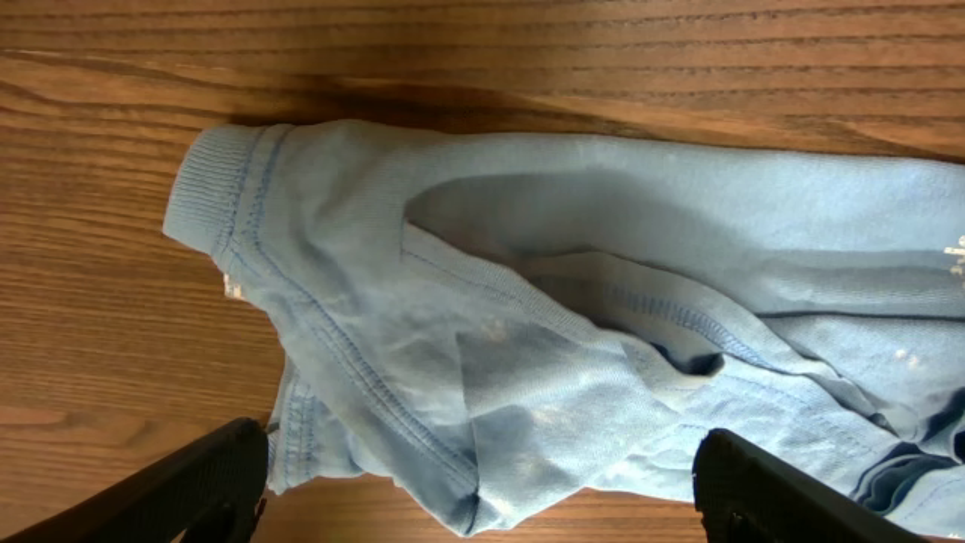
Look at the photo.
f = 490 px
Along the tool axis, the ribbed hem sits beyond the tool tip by 70 millimetres.
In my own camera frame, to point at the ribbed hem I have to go up.
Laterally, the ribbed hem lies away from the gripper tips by 84 millimetres left.
